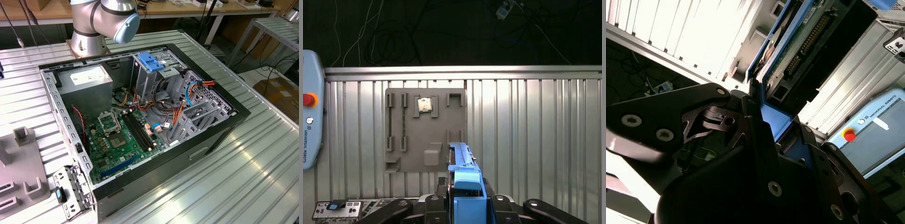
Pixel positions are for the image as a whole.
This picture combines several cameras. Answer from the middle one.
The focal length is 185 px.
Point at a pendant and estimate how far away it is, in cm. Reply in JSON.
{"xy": [310, 116], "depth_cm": 44.7}
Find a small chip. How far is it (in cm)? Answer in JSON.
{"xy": [425, 105], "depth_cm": 46.6}
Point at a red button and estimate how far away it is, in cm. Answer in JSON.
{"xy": [308, 99], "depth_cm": 42.9}
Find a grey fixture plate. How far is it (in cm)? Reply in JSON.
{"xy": [410, 140], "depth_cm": 47.7}
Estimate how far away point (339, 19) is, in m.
1.327
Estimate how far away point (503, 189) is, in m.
0.490
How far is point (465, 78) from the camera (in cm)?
48.7
